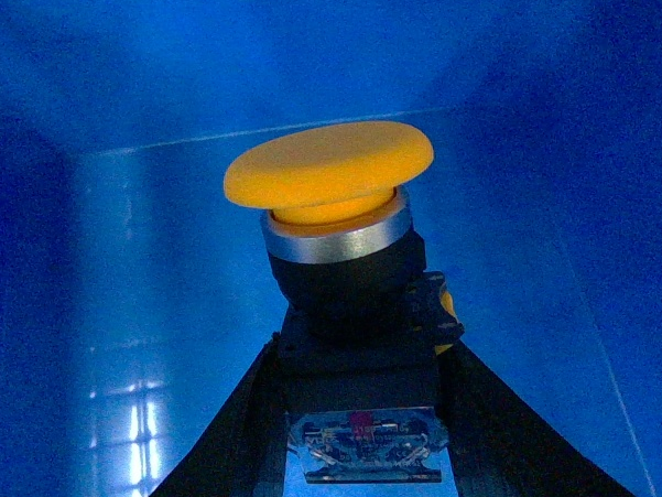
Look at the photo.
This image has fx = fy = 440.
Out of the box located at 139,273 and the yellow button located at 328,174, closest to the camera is the yellow button.
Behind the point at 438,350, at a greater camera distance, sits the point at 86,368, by 14.6 centimetres.
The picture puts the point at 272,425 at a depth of 7.5 centimetres.
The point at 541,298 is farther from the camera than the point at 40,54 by 4.0 centimetres.
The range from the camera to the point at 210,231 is 26.1 centimetres.
